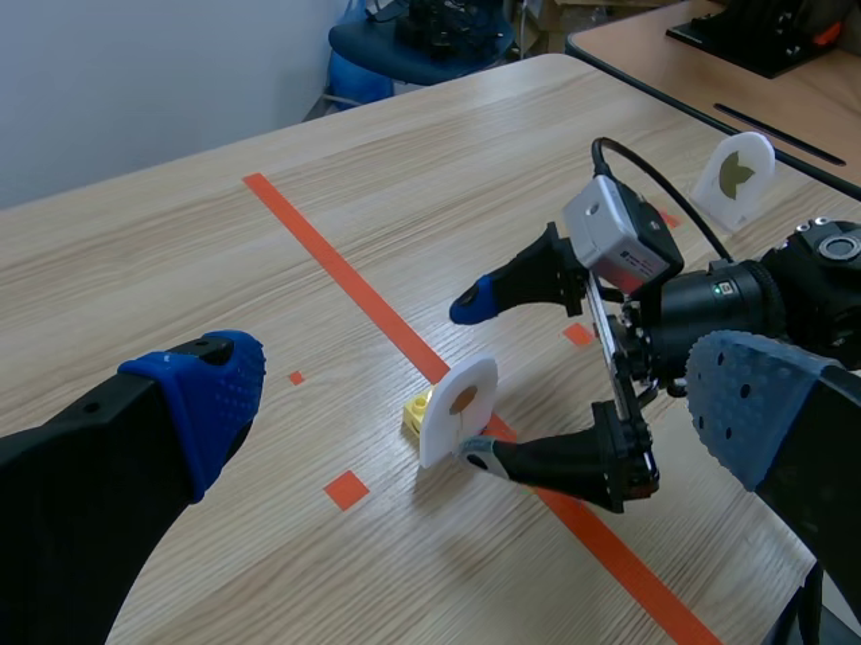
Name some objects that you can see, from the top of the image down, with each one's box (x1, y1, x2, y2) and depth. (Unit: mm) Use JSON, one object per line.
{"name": "blue chair", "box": [328, 0, 514, 86], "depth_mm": 1467}
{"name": "blue plastic bag", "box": [330, 0, 394, 109], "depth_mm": 1662}
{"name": "white rounded card", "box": [690, 132, 775, 231], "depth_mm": 510}
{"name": "white rounded card", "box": [420, 355, 498, 468], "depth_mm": 302}
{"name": "yellow toy block", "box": [402, 387, 433, 437], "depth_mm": 337}

